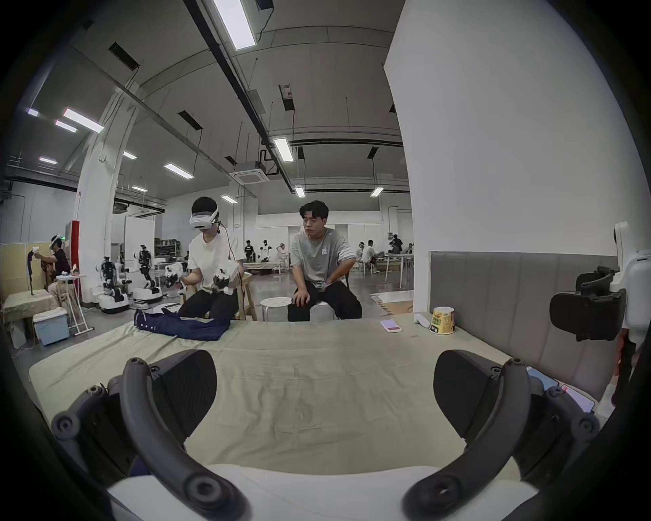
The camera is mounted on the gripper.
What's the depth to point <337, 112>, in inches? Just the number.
182.9

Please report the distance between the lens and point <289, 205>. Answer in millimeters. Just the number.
8156

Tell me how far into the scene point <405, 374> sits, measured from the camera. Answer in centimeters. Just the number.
51.2

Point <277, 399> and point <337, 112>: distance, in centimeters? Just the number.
642.6

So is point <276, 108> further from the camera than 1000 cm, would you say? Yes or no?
no

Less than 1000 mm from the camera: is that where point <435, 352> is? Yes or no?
yes

